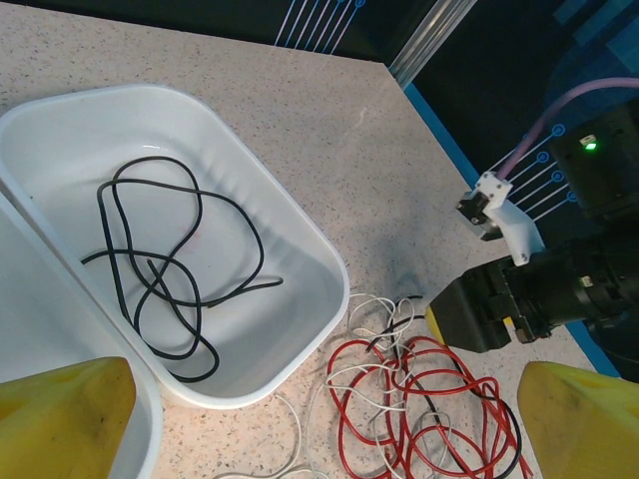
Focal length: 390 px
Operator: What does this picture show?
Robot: A robot workspace with white plastic containers on a speckled surface, a black cable in one of them, a tangle of red, white and black cables beside it, and a black robotic arm on the right.
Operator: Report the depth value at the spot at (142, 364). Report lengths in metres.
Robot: About 0.203 m
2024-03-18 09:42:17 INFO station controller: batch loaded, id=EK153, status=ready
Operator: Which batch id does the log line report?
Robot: EK153
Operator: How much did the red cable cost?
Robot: Can't tell from the photo
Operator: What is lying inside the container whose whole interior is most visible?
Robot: A black cable
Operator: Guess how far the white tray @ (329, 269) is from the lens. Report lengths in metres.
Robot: About 0.315 m
